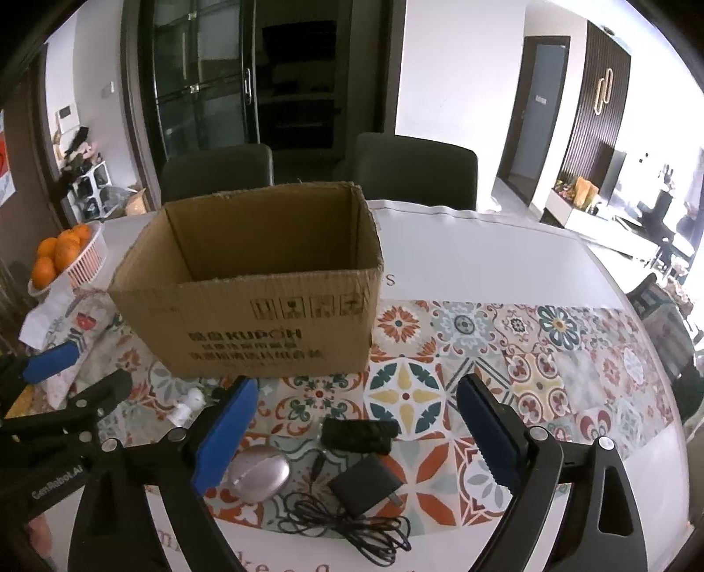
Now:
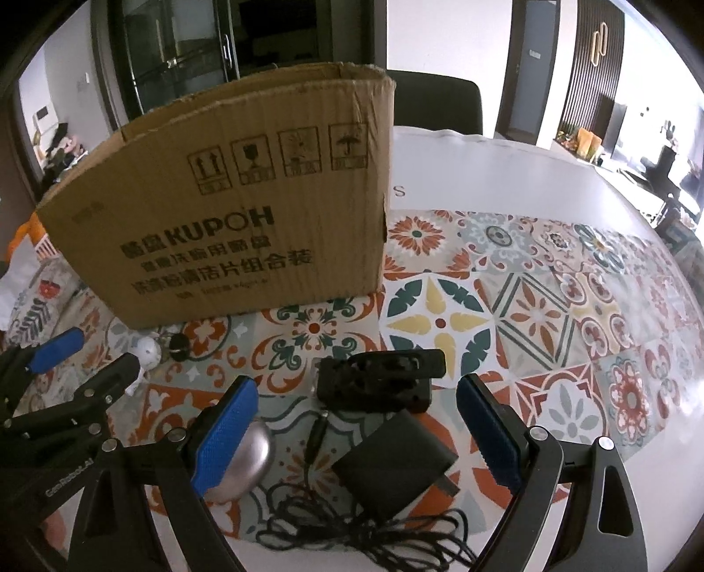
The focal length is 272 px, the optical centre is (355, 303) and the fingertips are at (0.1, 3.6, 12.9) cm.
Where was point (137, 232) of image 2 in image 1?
[204, 329]
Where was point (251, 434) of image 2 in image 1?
[274, 461]
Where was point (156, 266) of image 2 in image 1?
[213, 347]
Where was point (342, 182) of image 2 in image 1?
[346, 321]
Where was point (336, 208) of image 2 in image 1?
[340, 332]
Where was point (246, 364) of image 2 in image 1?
[271, 414]
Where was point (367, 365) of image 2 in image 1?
[352, 426]
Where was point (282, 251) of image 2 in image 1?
[304, 350]
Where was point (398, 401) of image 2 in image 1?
[371, 447]
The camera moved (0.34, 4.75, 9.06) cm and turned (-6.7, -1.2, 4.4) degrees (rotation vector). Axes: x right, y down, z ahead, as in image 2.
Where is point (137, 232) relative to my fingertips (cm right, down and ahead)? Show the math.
Same point in image 1: (204, 329)
Lens distortion: too large to triangulate
Estimated depth ≈ 11.3 cm
Right of the camera ≈ -12.3 cm
Down from the camera ≈ -4.0 cm
Offset = (right, down, depth) - fingertips = (-12.3, -4.0, 11.3) - (0.1, 3.6, 12.9) = (-12.4, -7.6, -1.6) cm
Would closing now pinch that exact spot? no
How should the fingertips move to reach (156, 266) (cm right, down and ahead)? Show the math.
Same point in image 1: (213, 347)
Lens distortion: too large to triangulate
Estimated depth ≈ 13.7 cm
Right of the camera ≈ -12.6 cm
Down from the camera ≈ -2.3 cm
Offset = (right, down, depth) - fingertips = (-12.6, -2.3, 13.7) - (0.1, 3.6, 12.9) = (-12.7, -5.9, 0.8) cm
Would closing now pinch that exact spot? no
